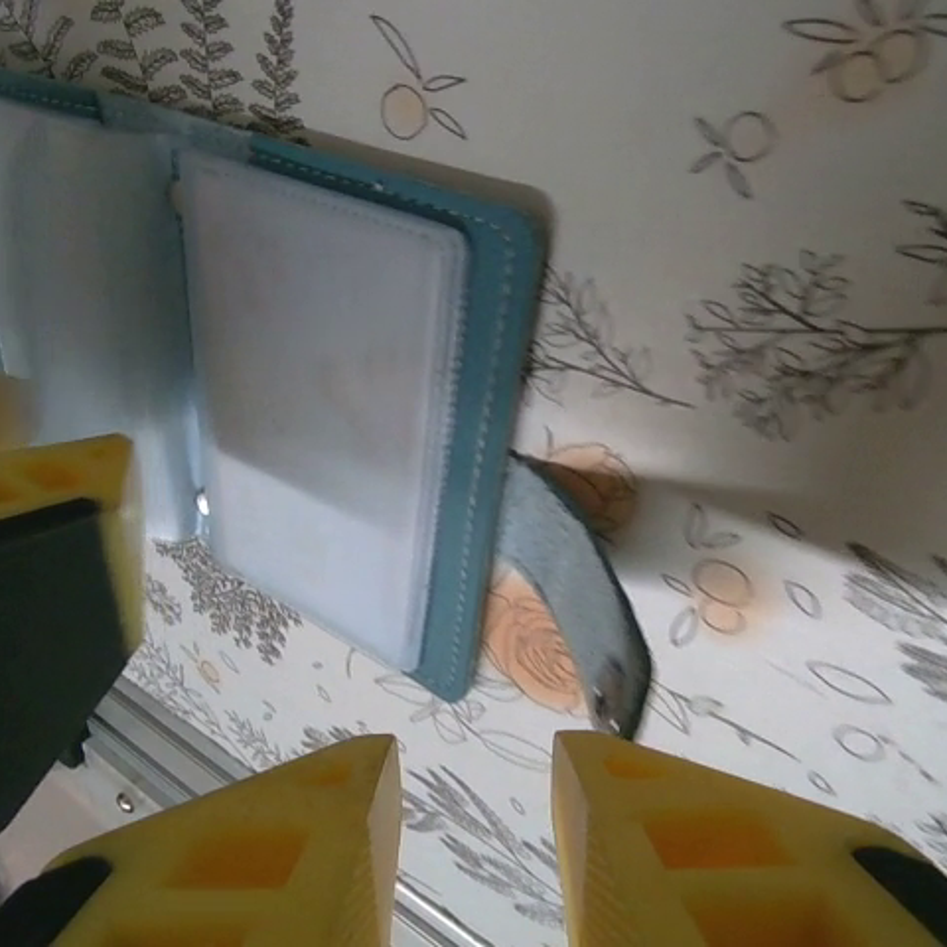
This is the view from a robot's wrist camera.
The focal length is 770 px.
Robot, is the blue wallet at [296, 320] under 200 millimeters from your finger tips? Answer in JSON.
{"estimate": true}

